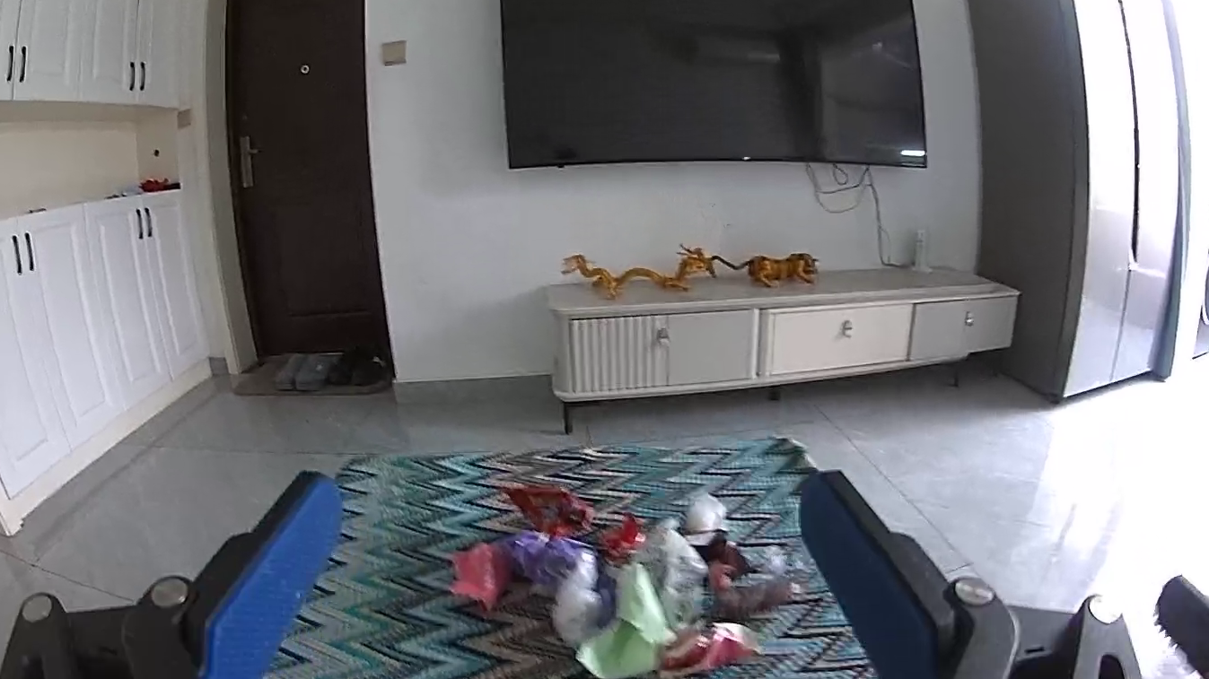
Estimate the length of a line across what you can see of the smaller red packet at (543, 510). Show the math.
Physical size ≈ 7.3 cm
Endpoints: (517, 507), (592, 516)
Size in the image = √((592 - 517)² + (516 - 507)²) = 76 px
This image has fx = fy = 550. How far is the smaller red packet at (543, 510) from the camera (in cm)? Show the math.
Depth = focal length × physical size / size in the image = 550 × 7.3 / 76 = 52.8 cm
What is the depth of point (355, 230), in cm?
238.0
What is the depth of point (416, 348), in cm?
194.5
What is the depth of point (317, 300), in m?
2.462
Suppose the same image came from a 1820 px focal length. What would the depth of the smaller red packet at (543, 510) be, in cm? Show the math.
Depth = focal length × physical size / size in the image = 1820 × 7.3 / 76 = 174.8 cm
